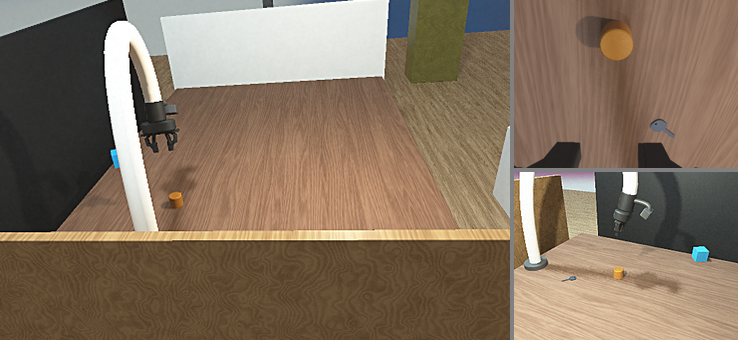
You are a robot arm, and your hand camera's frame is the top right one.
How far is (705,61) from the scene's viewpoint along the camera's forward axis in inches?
10.94

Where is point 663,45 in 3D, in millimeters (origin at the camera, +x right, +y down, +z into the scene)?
(50, -50, 263)

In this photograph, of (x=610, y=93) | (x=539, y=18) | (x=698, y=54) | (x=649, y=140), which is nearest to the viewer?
(x=539, y=18)

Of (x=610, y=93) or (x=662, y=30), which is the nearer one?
(x=662, y=30)

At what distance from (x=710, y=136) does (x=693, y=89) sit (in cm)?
11.5

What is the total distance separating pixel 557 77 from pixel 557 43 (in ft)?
0.167

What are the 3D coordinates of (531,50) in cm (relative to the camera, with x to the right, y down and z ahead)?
(-12.2, -4.3, 26.1)

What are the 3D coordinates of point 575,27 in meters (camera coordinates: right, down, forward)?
(-0.062, -0.069, 0.246)

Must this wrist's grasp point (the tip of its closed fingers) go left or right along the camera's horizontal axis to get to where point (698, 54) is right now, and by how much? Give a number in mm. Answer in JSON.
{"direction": "right", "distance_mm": 107}

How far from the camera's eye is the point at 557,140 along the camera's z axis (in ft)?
1.160

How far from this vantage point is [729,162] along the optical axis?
404 mm

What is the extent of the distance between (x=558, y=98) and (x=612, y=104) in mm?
82

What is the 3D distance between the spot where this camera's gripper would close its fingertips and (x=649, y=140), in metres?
0.268

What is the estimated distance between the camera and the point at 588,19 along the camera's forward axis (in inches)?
9.52

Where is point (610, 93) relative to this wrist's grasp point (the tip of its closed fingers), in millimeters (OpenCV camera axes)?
(-14, -20, 197)

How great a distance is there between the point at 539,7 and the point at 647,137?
260mm

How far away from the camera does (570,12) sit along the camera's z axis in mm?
237

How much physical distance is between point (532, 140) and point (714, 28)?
0.336 metres

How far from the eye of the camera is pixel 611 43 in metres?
0.223

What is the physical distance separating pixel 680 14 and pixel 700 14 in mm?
24

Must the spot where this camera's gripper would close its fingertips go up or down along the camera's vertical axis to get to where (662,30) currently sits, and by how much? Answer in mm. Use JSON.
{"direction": "up", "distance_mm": 101}

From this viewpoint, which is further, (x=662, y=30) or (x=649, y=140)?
(x=649, y=140)

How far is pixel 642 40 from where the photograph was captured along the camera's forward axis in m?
0.258

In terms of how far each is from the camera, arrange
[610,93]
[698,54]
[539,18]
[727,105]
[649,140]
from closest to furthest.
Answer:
[539,18] → [698,54] → [610,93] → [727,105] → [649,140]

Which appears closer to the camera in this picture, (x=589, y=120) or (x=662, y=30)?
(x=662, y=30)

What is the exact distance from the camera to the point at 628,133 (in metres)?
0.350

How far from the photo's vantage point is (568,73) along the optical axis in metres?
0.281
